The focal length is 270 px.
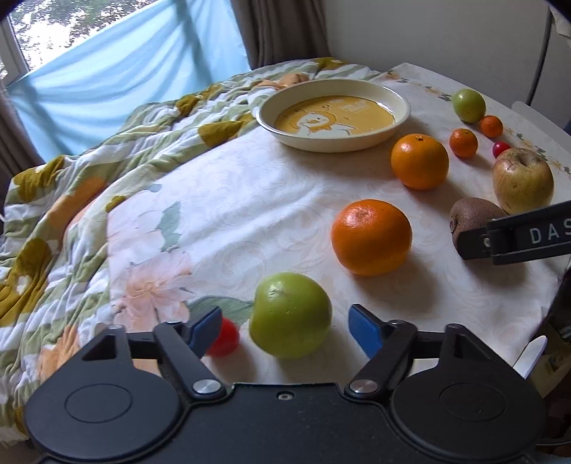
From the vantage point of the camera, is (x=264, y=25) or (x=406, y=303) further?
(x=264, y=25)

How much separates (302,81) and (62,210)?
936 millimetres

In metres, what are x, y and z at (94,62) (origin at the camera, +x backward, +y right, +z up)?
(-0.829, -0.973, 0.951)

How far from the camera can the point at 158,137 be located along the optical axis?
0.75 metres

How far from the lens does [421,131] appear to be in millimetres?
291

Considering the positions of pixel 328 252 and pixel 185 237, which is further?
pixel 185 237

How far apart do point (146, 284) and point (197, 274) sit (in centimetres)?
5.4

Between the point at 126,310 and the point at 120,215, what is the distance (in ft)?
0.49

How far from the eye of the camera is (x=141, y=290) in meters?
0.22

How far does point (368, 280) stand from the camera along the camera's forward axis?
18.7 centimetres

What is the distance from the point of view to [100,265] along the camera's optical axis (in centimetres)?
52.7

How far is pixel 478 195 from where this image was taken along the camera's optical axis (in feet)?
0.70

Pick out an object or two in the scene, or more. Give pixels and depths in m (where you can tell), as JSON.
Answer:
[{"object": "small red tomato", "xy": [224, 337]}, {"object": "rumpled quilt", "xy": [71, 199], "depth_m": 0.606}, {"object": "green apple", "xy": [290, 314], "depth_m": 0.136}, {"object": "plate", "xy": [401, 108], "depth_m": 0.285}]

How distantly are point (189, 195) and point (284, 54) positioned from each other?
139.4 cm

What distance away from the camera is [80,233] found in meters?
0.55

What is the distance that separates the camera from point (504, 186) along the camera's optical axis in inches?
6.90

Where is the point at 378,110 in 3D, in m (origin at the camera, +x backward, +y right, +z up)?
(-0.317, 0.129, 0.191)

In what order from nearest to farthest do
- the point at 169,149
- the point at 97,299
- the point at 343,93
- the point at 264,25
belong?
the point at 343,93, the point at 97,299, the point at 169,149, the point at 264,25
